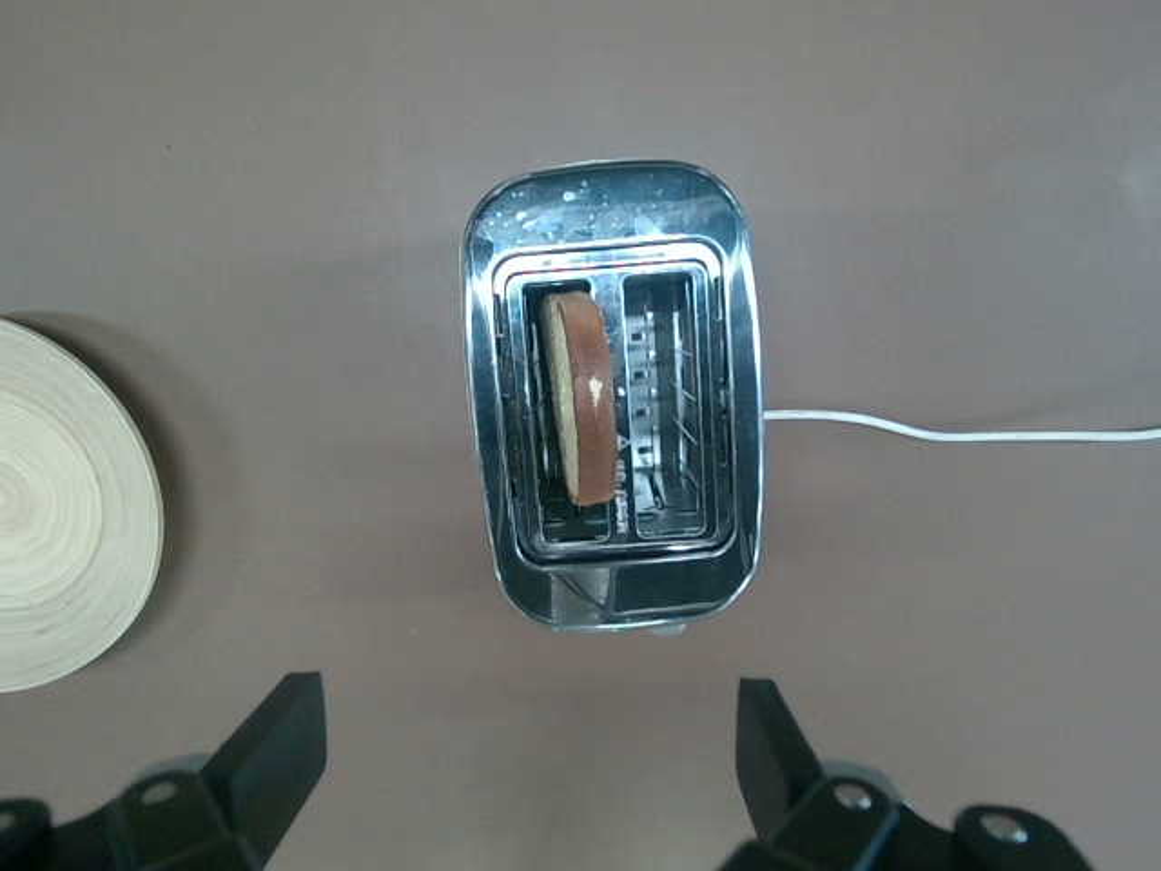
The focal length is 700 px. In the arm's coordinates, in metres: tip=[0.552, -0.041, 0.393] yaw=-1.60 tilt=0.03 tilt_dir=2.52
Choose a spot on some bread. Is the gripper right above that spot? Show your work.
Bread: pixel (581, 400)
Where the gripper would land: (568, 494)
Gap right in the picture ≈ 0.008 m
Gap up in the picture ≈ 0.054 m
Picture right, in the arm's axes = (cos(yaw), sin(yaw)) = (cos(-1.60), sin(-1.60)) = (-0.029, -1.000)
Picture up, in the arm's axes = (-sin(yaw), cos(yaw)) = (1.000, -0.029)
Move = gap right × picture right + gap up × picture up = 0.008 × (-0.029, -1.000) + 0.054 × (1.000, -0.029) = (0.054, -0.010) m
New position = tip + move = (0.552, -0.041) + (0.054, -0.010) = (0.606, -0.051) m
Distance to move = √(0.054² + (-0.010)²) = 0.055 m
Lined up (within 0.02 m)? 0.055 ≥ 0.02, so no
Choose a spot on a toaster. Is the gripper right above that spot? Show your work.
Toaster: pixel (614, 273)
Where the gripper would land: (568, 494)
Gap right in the picture ≈ 0.025 m
Gap up in the picture ≈ 0.115 m
Picture right, in the arm's axes = (cos(yaw), sin(yaw)) = (cos(-1.60), sin(-1.60)) = (-0.029, -1.000)
Picture up, in the arm's axes = (-sin(yaw), cos(yaw)) = (1.000, -0.029)
Move = gap right × picture right + gap up × picture up = 0.025 × (-0.029, -1.000) + 0.115 × (1.000, -0.029) = (0.114, -0.028) m
New position = tip + move = (0.552, -0.041) + (0.114, -0.028) = (0.666, -0.069) m
Distance to move = √(0.114² + (-0.028)²) = 0.117 m
Lined up (within 0.02 m)? 0.117 ≥ 0.02, so no
